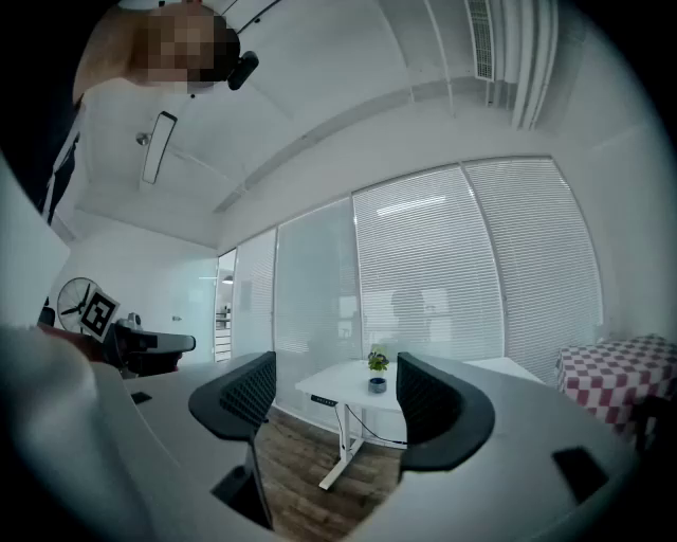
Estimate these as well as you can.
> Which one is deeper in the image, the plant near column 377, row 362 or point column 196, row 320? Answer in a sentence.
My answer is point column 196, row 320.
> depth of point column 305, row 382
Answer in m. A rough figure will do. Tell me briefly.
0.8 meters, roughly.
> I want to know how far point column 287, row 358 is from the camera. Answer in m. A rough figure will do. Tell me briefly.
Estimated at 1.5 meters.
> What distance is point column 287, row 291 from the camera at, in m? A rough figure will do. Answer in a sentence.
I'd say 1.6 meters.
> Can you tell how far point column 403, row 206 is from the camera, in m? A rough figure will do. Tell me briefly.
1.2 meters or so.
